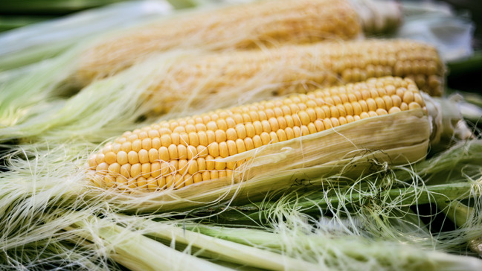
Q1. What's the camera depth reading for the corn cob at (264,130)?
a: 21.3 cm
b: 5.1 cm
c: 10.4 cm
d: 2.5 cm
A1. a

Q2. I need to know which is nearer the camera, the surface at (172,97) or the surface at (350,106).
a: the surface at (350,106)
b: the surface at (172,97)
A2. a

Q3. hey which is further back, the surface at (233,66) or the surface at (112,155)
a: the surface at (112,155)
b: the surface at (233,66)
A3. b

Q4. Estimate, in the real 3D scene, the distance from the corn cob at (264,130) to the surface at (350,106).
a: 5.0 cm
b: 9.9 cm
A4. a

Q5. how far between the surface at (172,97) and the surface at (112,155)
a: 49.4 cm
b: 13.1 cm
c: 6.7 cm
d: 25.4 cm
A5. c

